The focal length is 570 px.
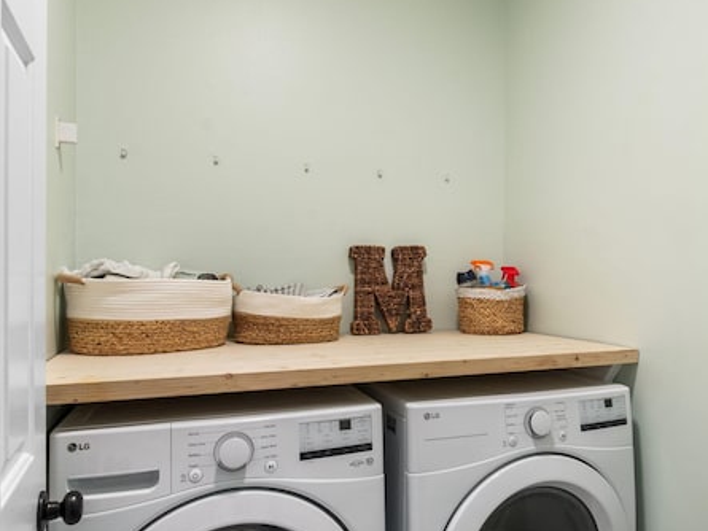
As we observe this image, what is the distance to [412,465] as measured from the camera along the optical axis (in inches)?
49.6

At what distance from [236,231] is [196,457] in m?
0.92

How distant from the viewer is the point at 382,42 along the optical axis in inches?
81.9

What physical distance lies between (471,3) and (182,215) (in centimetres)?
132

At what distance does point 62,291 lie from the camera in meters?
1.56

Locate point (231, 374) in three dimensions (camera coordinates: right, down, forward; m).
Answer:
(-0.25, 0.22, 1.18)

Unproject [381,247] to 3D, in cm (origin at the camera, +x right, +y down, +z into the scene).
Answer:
(10, -6, 201)

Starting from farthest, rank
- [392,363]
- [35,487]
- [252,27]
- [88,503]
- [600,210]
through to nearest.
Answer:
[252,27]
[600,210]
[392,363]
[88,503]
[35,487]

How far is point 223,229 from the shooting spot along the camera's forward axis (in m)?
1.91

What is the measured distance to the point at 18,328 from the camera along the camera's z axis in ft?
2.53

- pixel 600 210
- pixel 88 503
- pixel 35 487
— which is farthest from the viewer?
pixel 600 210

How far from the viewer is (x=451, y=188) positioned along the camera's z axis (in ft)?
6.95

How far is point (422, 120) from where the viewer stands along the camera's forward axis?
2.10 meters

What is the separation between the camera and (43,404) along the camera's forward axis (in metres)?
0.98

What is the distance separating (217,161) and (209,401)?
2.87 feet

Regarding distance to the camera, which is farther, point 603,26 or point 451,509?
point 603,26

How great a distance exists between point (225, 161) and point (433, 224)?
750mm

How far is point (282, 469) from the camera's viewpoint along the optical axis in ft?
3.87

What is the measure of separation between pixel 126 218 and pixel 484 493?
1.31m

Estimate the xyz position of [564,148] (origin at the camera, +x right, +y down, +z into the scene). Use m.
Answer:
(0.67, -0.37, 1.79)

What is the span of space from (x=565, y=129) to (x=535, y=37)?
404 millimetres

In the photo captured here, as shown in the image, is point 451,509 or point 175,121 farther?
point 175,121

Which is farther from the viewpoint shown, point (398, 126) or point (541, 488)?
point (398, 126)
